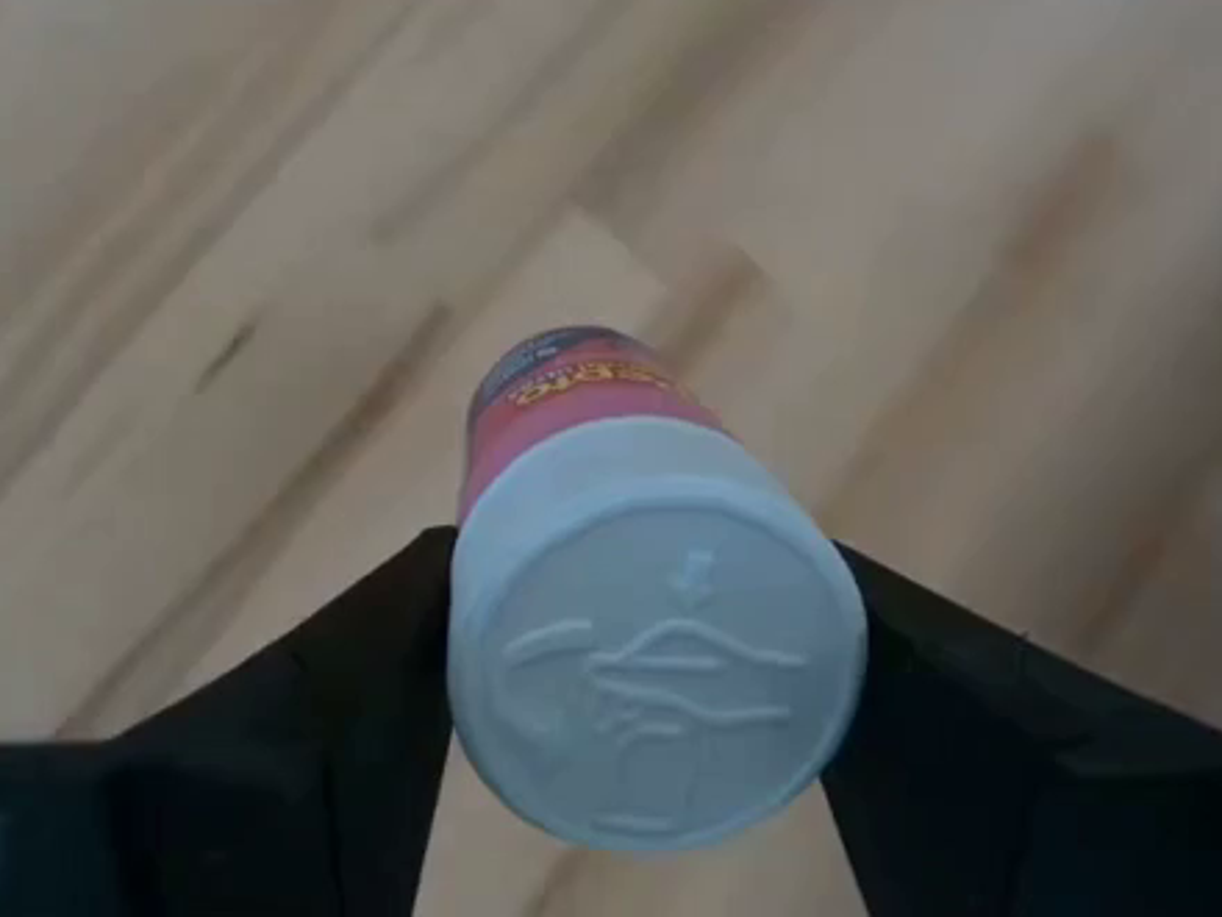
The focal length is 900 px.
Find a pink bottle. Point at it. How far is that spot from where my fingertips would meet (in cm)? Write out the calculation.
Where the fingertips would meet: pixel (634, 583), depth ~ 11.0 cm
Pink bottle: pixel (615, 512), depth ~ 7.8 cm
Ahead = object depth - fingertip depth = 7.8 - 11.0 = -3.2 cm
Right of the fingertips ~ -0.5 cm
Down from the fingertips ~ -1.2 cm
Straight-line distance = sqrt(ahead**2 + right**2 + down**2) = sqrt((-3.2)**2 + (-0.5)**2 + (-1.2)**2) = 3.5 cm
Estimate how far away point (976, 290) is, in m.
0.32
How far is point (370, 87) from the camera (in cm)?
26.0
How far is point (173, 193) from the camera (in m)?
0.25
